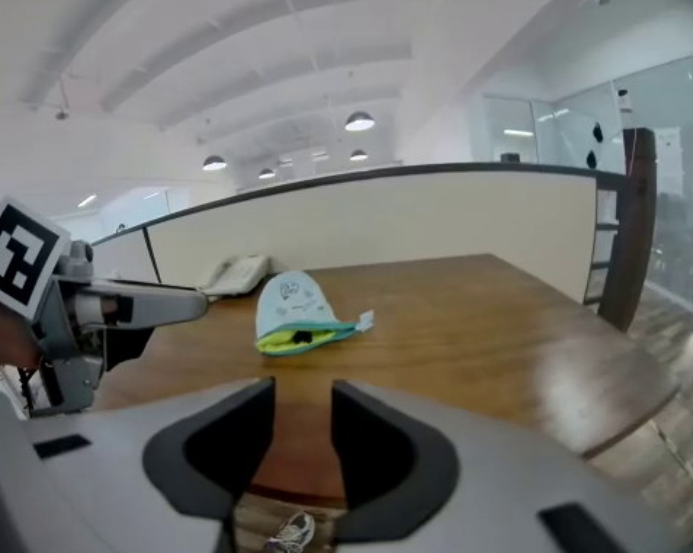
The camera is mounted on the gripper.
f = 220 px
### Distance of the surface at (394,161) from the lens? Report lengths in m. Reply in plain English.
4.60 metres or so.

### Tell me if the surface at (238,100) is nearer to the camera than 7 metres. (Y/N)
Y

### Which one's nearer, the surface at (427,186) or the surface at (192,109)? Reply in plain English.
Going with the surface at (427,186).

### I want the one farther from the camera, the surface at (199,147) or the surface at (160,125). Reply in plain English.
the surface at (199,147)

### i need the depth for the surface at (368,122)
Report lengths in m. Reply in plain English.
The camera is 3.32 metres from the surface at (368,122).

### Distance between the surface at (199,147) and the surface at (427,186) please
Report lengths in m. Reply in plain English.
That's roughly 5.52 metres.

